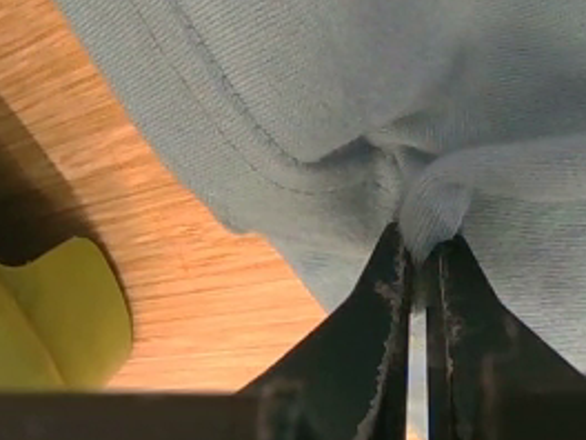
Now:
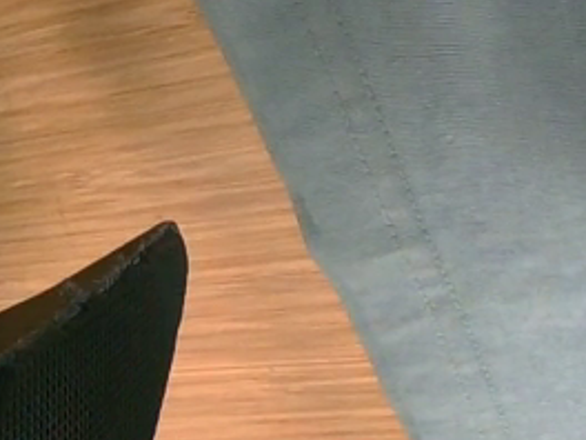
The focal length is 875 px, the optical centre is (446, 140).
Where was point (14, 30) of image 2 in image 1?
[101, 78]
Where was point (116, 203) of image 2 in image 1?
[235, 257]
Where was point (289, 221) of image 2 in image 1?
hidden
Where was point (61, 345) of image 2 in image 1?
on the gripper
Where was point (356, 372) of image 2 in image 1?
out of view
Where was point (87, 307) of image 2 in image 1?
on the gripper
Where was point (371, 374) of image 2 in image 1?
out of view
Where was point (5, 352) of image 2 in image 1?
on the gripper
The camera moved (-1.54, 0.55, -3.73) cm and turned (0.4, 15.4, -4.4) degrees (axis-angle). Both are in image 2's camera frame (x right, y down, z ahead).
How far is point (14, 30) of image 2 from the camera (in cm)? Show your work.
Match in image 1: (101, 78)
Lens distortion: small
With the camera's turn undone = (101, 78) rotated by (-0.4, -15.4, 4.4) degrees = (-204, 34)
Parallax in x = -204 - 14 = -218 px
Pixels from centre = -204 - 446 = -650 px
Depth = (focal length × move right - pixels from centre × move ahead) / parallax = (875 × (-1.54) - (-650) × (-3.73)) / (-218) = (-1347.5 - 2424.5) / (-218) = -3772 / (-218) = 17.3 cm
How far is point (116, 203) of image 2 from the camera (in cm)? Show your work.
Match in image 1: (235, 257)
Lens distortion: small
With the camera's turn undone = (235, 257) rotated by (-0.4, -15.4, 4.4) degrees = (-48, 249)
Parallax in x = -48 - 116 = -164 px
Pixels from centre = -48 - 446 = -494 px
Depth = (focal length × move right - pixels from centre × move ahead) / parallax = (875 × (-1.54) - (-494) × (-3.73)) / (-164) = (-1347.5 - 1842.62) / (-164) = -3190.12 / (-164) = 19.5 cm
